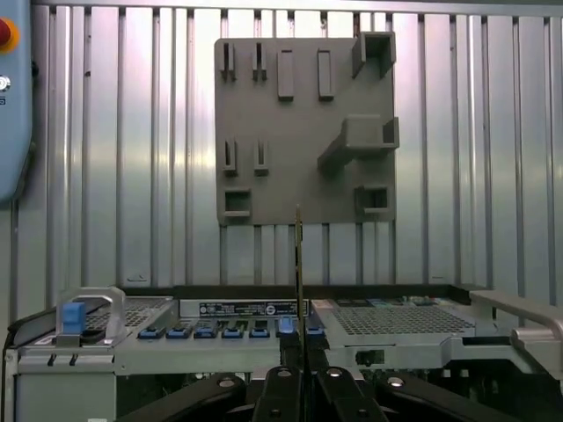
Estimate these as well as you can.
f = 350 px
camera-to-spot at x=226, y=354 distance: 23 cm
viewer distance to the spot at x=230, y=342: 25 cm
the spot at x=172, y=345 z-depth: 24 cm
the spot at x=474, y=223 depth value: 42 cm
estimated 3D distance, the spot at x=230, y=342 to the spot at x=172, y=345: 4 cm
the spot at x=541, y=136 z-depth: 42 cm
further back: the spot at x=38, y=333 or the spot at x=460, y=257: The spot at x=460, y=257
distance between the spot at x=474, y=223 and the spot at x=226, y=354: 34 cm
